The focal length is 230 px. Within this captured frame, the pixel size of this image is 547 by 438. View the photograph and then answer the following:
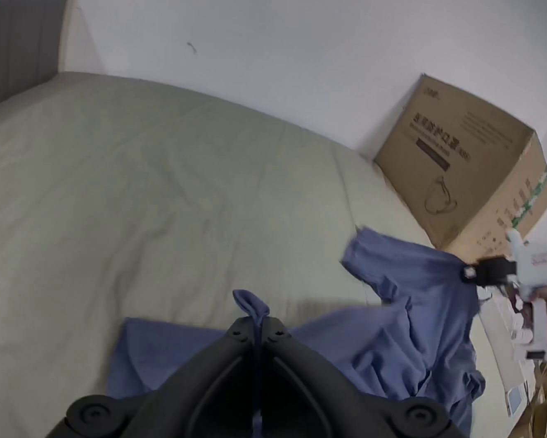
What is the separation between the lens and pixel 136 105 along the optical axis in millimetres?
521

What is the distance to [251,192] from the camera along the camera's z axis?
42.1 cm

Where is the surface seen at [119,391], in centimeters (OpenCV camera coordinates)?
(-12.3, 14.3, 12.9)

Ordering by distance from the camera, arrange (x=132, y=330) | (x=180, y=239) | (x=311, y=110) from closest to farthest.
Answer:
(x=132, y=330)
(x=180, y=239)
(x=311, y=110)

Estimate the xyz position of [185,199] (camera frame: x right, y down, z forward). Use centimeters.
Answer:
(-13.3, -2.9, 33.9)

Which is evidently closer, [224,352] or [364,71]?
[224,352]

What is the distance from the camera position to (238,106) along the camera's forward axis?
812 mm

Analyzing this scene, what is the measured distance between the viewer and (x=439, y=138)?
702 mm

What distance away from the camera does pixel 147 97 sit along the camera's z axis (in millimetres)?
589

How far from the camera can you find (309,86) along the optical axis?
830 millimetres

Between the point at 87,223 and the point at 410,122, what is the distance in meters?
1.12

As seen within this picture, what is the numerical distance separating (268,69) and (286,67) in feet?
0.22

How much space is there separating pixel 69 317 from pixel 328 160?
74.0 centimetres

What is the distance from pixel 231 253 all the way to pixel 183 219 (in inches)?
3.28

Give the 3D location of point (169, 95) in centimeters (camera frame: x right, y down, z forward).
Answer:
(-34.1, -41.3, 66.0)

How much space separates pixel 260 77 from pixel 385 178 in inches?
25.69

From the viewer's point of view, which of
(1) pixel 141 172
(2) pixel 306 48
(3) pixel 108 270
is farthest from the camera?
(2) pixel 306 48

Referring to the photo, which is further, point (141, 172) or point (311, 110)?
point (311, 110)

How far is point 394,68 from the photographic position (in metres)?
0.78

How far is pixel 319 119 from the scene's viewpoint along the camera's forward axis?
3.053 ft

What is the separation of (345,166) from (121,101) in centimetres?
73.2

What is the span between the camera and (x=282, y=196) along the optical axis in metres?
0.45
